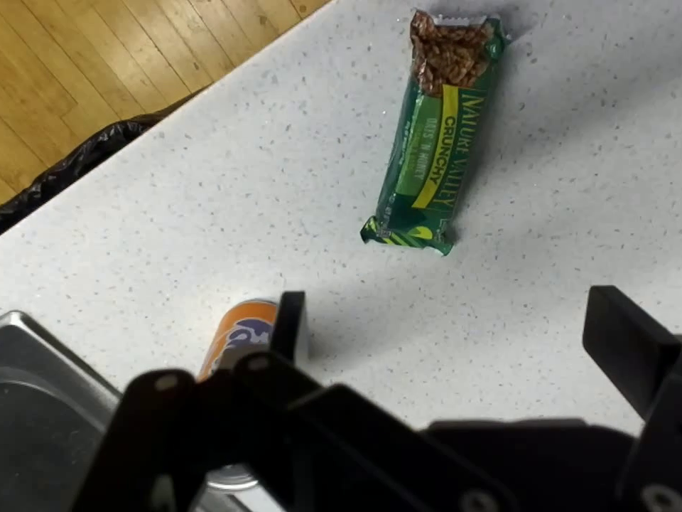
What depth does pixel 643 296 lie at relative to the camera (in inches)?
12.95

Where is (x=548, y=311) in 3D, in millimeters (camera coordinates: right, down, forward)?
(136, 37, 338)

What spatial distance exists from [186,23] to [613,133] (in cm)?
101.9

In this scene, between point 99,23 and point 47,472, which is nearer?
point 47,472

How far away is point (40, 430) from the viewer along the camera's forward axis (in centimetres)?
60.9

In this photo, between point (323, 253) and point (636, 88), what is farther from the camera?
point (323, 253)

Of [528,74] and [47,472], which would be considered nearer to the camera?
[528,74]

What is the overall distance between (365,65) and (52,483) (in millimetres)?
652

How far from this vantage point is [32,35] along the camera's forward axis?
1.10 m

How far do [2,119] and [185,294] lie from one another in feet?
3.73

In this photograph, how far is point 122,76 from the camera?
1.14 m

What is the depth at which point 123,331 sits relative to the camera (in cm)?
36.6

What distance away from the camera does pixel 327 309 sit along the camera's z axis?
13.67 inches

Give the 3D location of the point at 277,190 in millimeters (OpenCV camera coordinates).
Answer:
(-37, -39, 306)

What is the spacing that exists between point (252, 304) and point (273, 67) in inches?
5.93

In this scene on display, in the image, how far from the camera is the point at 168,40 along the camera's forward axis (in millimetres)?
1099

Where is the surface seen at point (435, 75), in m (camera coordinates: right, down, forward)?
(0.045, -0.085, 0.244)

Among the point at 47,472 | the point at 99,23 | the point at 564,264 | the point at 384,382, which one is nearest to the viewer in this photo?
the point at 564,264

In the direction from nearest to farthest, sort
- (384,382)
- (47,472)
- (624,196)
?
(624,196)
(384,382)
(47,472)

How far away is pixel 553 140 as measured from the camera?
0.928 ft

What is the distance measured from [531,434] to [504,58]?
223mm

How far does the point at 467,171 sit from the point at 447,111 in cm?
5.1

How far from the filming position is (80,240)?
0.33m
